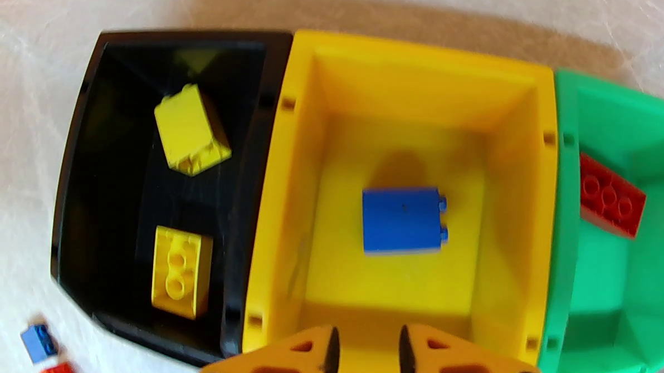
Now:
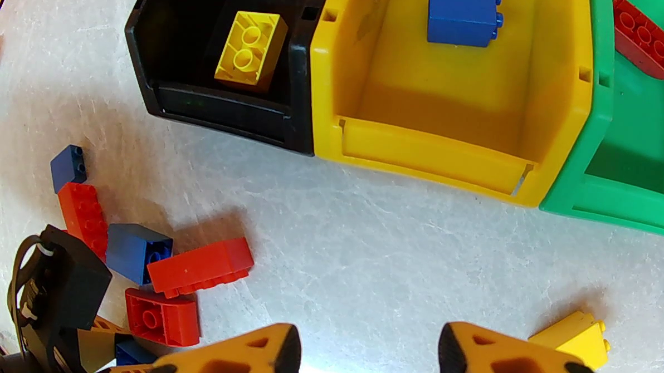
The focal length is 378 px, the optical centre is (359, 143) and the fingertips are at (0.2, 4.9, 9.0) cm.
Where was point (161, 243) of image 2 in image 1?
out of view
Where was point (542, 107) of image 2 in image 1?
[489, 327]
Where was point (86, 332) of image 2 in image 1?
out of view
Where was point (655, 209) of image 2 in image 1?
out of view
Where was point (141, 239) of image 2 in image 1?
out of view
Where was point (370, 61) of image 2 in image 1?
[305, 282]
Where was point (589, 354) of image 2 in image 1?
out of view
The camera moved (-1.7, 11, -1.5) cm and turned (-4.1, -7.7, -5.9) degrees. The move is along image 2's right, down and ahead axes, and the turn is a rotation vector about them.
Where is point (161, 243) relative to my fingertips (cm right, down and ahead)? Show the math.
Same point in image 1: out of view, so can't triangulate
Depth ≈ 21.9 cm
Right of the camera ≈ -13.3 cm
Down from the camera ≈ 6.7 cm
From the fingertips = (right, down, depth) - fingertips = (-13.3, 6.7, 21.9) - (0.2, 4.9, 9.0) = (-13.5, 1.8, 12.9) cm
Is that point where the fingertips would close? no
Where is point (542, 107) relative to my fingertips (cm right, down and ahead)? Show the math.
Same point in image 1: (489, 327)
Lens distortion: too large to triangulate
Depth ≈ 17.6 cm
Right of the camera ≈ 9.4 cm
Down from the camera ≈ -1.8 cm
From the fingertips = (right, down, depth) - fingertips = (9.4, -1.8, 17.6) - (0.2, 4.9, 9.0) = (9.2, -6.7, 8.6) cm
Is that point where the fingertips would close? no
